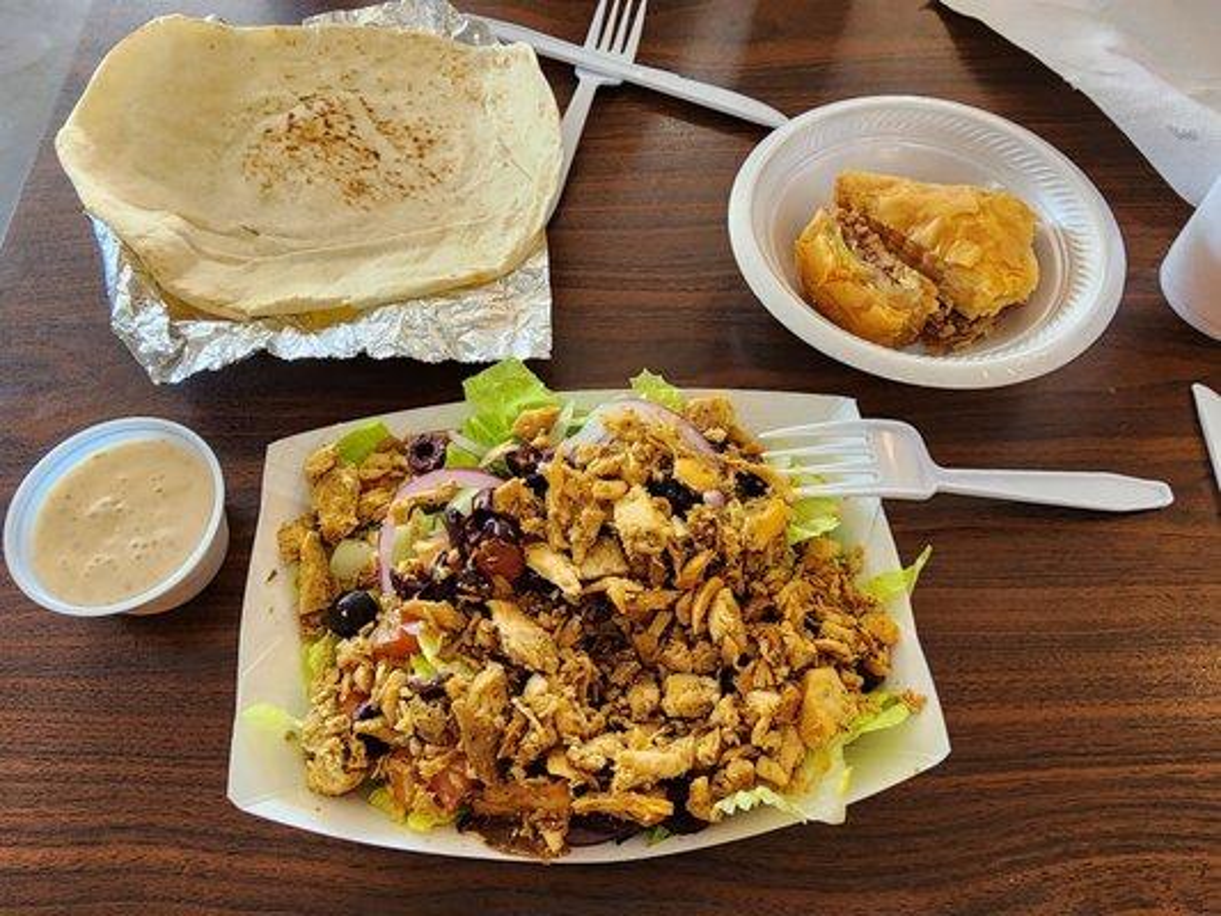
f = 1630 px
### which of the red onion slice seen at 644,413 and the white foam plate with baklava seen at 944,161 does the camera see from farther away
white foam plate with baklava

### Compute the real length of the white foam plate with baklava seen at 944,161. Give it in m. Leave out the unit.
0.157

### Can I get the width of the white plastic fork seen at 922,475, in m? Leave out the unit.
0.021

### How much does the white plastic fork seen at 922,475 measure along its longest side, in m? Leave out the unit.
0.146

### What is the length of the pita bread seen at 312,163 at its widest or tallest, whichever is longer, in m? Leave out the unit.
0.201

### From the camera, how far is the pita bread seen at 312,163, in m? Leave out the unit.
0.665

